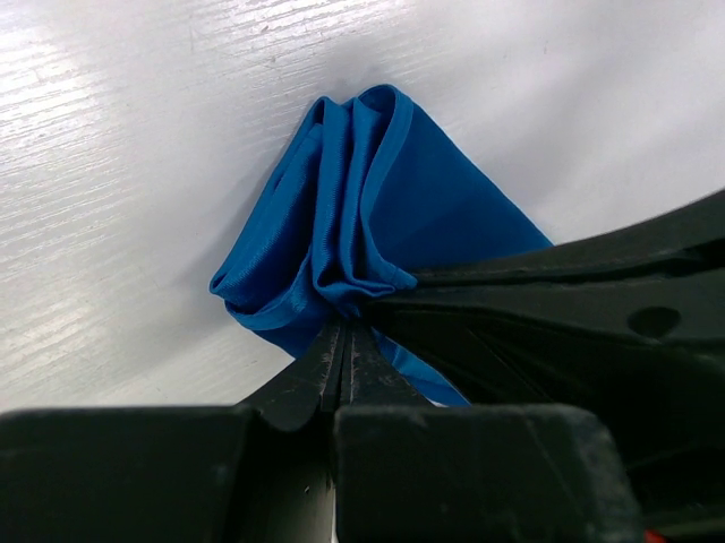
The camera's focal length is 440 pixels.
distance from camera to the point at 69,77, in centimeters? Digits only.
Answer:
12.1
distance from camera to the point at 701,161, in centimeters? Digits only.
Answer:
25.5
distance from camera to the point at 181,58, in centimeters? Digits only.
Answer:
13.0
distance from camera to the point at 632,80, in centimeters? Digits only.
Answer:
20.9
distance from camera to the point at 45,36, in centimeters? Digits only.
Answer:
11.6
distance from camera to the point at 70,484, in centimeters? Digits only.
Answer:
3.1
